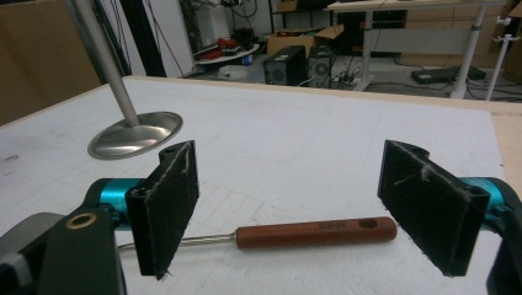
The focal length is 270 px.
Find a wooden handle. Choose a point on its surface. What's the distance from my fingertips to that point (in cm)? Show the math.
Where the fingertips would meet: at (281, 162), depth ≈ 11.2 cm
Wooden handle: at (315, 232), depth ≈ 20.5 cm
Forward = object depth - fingertip depth = 20.5 - 11.2 = 9.3 cm
Right of the fingertips ≈ 3.3 cm
Down from the fingertips ≈ 5.9 cm
Total distance = √(forward² + right² + down²) = √(9.3² + 3.3² + 5.9²) = 11.5 cm
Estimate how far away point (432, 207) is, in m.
0.077
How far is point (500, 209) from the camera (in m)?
0.066
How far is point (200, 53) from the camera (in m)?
2.844
